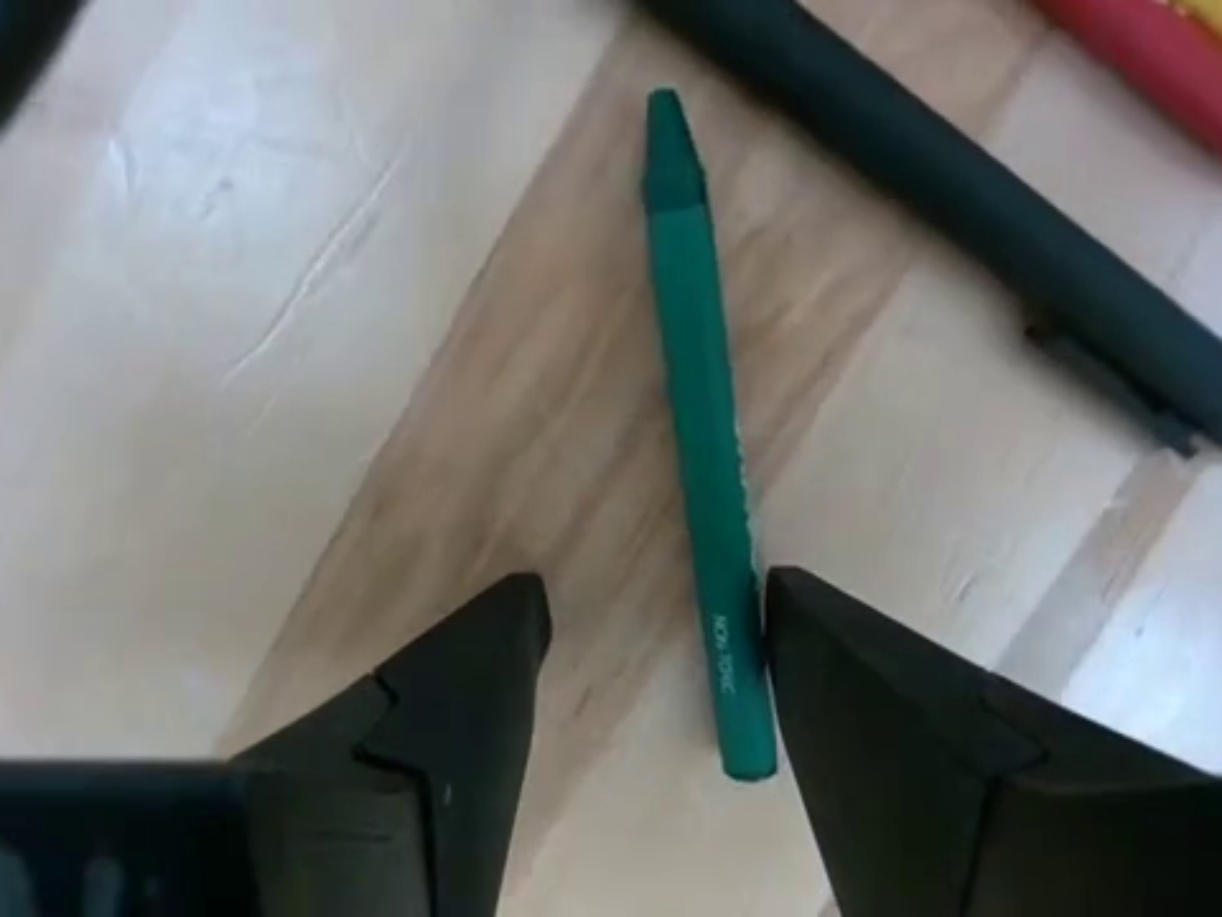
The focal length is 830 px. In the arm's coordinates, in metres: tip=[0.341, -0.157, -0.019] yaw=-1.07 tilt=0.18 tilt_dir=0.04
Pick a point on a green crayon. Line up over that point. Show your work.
Green crayon: pixel (701, 411)
Where the gripper would land: (654, 611)
Error right in the image ≈ 0.002 m
Error up in the image ≈ 0.029 m
Image right, in the arm's axes = (cos(yaw), sin(yaw)) = (cos(-1.07), sin(-1.07)) = (0.480, -0.877)
Image up, in the arm's axes = (-sin(yaw), cos(yaw)) = (0.877, 0.480)
Move = error right × image right + error up × image up = 0.002 × (0.480, -0.877) + 0.029 × (0.877, 0.480) = (0.026, 0.012) m
New position = tip + move = (0.341, -0.157) + (0.026, 0.012) = (0.367, -0.145) m
Distance to move = √(0.026² + 0.012²) = 0.029 m
Lined up already (within 0.02 m)? 0.029 ≥ 0.02, so no
